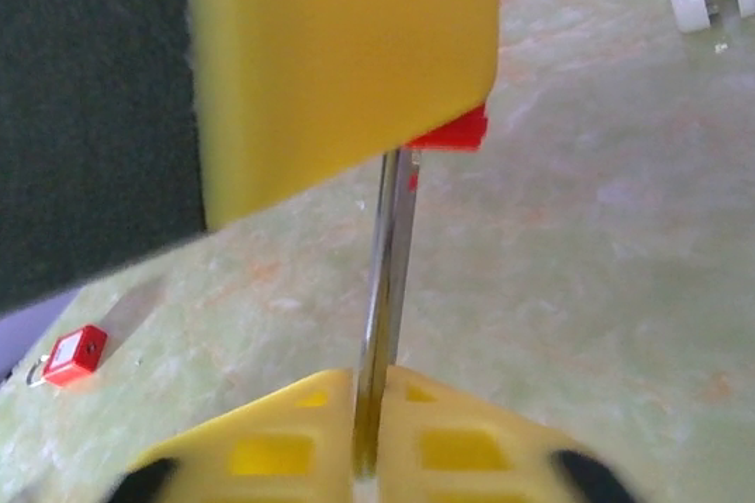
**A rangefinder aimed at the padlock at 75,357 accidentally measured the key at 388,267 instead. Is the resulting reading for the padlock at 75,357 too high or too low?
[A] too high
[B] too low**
[B] too low

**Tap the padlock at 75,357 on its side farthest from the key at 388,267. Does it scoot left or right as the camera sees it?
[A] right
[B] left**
[A] right

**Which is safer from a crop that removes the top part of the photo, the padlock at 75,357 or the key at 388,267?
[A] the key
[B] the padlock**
[B] the padlock

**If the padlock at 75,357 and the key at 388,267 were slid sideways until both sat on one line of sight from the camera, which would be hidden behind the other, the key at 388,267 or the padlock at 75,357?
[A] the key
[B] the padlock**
[B] the padlock

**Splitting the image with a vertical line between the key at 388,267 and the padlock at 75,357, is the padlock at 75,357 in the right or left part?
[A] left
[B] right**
[A] left

